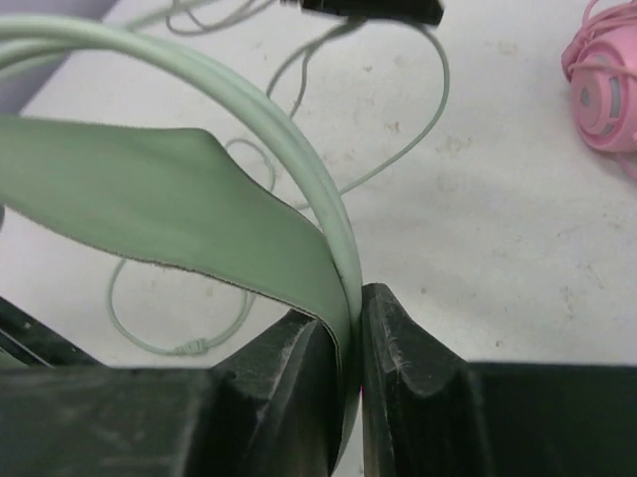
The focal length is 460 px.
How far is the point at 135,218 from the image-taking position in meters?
0.106

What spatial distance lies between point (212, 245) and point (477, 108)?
43.6 centimetres

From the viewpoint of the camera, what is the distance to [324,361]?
10.1 centimetres

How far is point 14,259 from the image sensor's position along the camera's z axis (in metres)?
0.560

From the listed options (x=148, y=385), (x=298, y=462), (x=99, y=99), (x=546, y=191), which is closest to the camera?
(x=148, y=385)

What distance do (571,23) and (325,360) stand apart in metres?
0.547

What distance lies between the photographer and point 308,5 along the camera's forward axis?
235 millimetres

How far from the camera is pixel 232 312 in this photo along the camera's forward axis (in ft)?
1.483

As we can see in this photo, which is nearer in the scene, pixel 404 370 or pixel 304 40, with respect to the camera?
pixel 404 370

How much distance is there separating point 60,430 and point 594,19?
0.502 metres

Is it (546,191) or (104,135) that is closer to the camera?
(104,135)

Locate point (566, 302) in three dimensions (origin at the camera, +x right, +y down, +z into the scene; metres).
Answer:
(0.209, 0.054, 0.368)

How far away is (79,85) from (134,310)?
1.221 feet

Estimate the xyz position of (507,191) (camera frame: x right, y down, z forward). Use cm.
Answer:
(18.2, -4.5, 42.5)

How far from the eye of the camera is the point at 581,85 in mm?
385

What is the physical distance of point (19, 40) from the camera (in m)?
0.132

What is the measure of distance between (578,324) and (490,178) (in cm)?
15.7

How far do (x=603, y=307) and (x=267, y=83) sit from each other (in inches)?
17.42

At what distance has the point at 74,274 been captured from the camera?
0.525 metres

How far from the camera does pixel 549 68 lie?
469 millimetres

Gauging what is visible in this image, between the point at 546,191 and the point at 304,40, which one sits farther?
the point at 304,40

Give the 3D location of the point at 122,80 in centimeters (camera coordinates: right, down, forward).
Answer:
(-26.7, -21.7, 64.6)

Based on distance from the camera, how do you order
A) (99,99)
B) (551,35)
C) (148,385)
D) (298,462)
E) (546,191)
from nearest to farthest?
(148,385)
(298,462)
(546,191)
(551,35)
(99,99)
